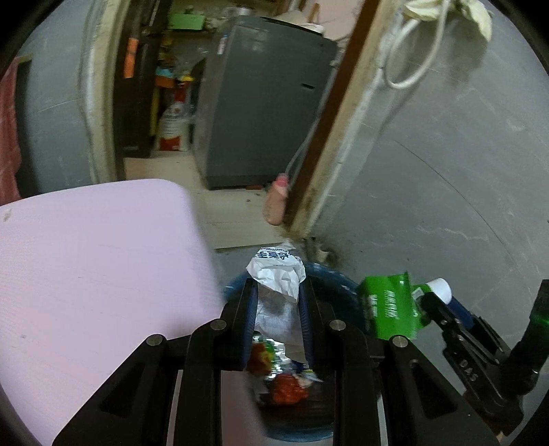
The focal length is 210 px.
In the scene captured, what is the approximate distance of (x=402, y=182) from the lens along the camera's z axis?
547 mm

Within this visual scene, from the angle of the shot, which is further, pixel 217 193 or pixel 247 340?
pixel 217 193

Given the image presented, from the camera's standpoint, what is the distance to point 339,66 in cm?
52.0

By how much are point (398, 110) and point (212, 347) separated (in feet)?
2.43

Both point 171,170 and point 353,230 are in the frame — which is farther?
point 171,170

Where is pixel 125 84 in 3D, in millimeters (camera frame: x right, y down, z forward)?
(-828, -808, 718)

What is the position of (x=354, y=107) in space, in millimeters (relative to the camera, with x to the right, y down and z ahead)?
(243, -379, 534)

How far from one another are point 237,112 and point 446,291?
885mm

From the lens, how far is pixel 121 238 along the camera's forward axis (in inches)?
5.89

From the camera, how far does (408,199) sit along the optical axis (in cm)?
53.5

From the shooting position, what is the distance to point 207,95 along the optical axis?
2.622 ft

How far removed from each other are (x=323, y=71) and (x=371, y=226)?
72.1cm

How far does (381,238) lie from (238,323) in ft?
2.21

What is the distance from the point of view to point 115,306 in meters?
0.11

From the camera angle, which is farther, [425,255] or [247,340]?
[425,255]

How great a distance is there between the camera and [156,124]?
108.1 cm

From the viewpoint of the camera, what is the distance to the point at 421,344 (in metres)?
0.46

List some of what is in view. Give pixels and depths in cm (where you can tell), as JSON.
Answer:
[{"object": "pink bottle", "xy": [276, 201], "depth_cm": 88.2}, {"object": "green tube", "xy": [388, 305], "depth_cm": 11.9}, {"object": "grey washing machine", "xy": [261, 113], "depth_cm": 80.7}, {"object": "crumpled white wrapper", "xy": [276, 274]}, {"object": "blue trash bin", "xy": [338, 278], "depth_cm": 32.5}, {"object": "pink table", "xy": [86, 261]}]
